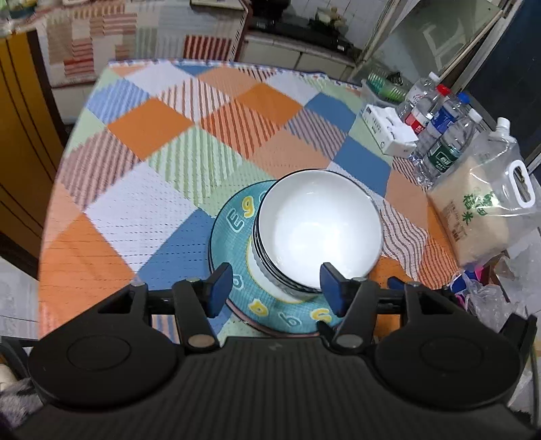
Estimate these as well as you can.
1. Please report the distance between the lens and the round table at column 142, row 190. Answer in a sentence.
The round table at column 142, row 190 sits about 0.322 m away.
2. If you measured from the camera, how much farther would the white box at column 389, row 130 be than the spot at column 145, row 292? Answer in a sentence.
The white box at column 389, row 130 is farther by 0.445 m.
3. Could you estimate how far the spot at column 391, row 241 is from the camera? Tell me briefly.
Approximately 0.410 m.
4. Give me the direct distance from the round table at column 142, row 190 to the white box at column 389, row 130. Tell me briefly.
About 0.523 m apart.
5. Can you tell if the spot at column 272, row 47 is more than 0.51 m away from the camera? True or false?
true
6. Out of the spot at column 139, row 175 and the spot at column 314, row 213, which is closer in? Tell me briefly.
Looks like the spot at column 314, row 213.
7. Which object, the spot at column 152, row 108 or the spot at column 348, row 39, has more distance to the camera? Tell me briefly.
Farther: the spot at column 348, row 39
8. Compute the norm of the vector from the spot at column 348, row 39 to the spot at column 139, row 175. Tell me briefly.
About 1.783 m.
